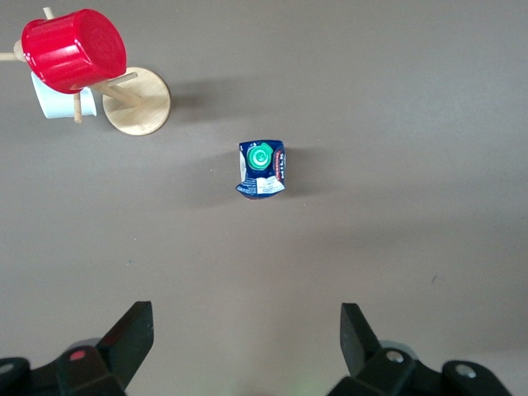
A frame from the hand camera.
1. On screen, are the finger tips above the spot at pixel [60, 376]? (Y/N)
Y
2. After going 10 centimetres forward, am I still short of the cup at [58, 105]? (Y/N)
Y
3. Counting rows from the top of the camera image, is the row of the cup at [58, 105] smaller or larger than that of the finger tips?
Smaller
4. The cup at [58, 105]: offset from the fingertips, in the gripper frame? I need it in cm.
Left: 28.1 centimetres / up: 17.2 centimetres / forward: 29.4 centimetres
